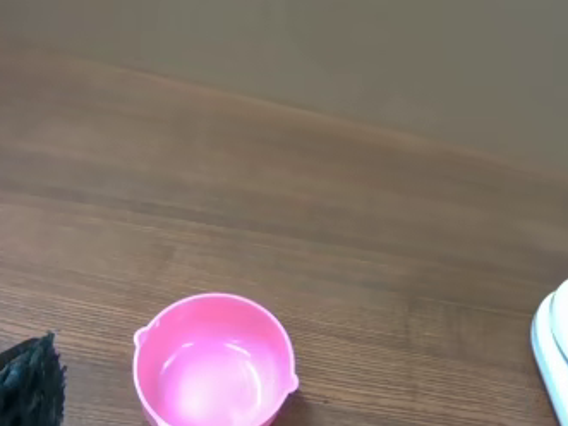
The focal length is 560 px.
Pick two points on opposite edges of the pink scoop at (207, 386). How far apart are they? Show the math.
Real span ≈ 7.2 cm
Edges: (138, 392), (297, 380)
Apparent span = √((297 − 138)² + (392 − 380)²) = 159 px
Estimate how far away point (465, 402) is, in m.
0.322
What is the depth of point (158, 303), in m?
0.329
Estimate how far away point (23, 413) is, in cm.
8.4
